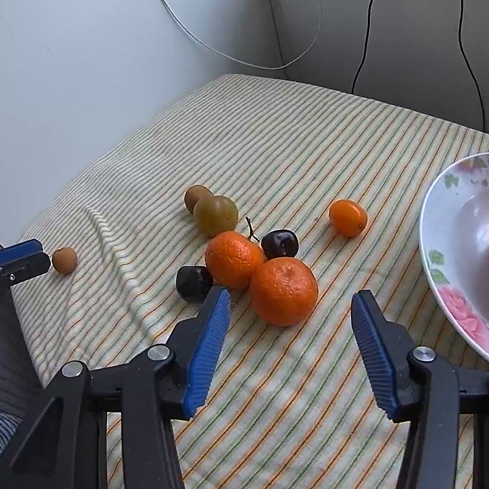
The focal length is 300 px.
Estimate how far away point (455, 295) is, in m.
0.140
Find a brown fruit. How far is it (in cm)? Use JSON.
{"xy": [64, 259], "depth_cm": 22.0}
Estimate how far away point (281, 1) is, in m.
0.466
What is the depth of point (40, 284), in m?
0.224
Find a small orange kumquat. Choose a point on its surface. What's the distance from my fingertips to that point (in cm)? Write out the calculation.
Where the fingertips would meet: pixel (289, 302), depth ≈ 12.9 cm
Small orange kumquat: pixel (347, 218), depth ≈ 19.9 cm
Ahead = object depth - fingertip depth = 19.9 - 12.9 = 7.0 cm
Right of the fingertips ≈ 4.0 cm
Down from the fingertips ≈ -3.8 cm
Straight-line distance = sqrt(ahead^2 + right^2 + down^2) = sqrt(7.0^2 + 4.0^2 + (-3.8)^2) = 8.9 cm
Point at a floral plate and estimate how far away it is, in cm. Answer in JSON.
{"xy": [461, 302], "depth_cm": 13.7}
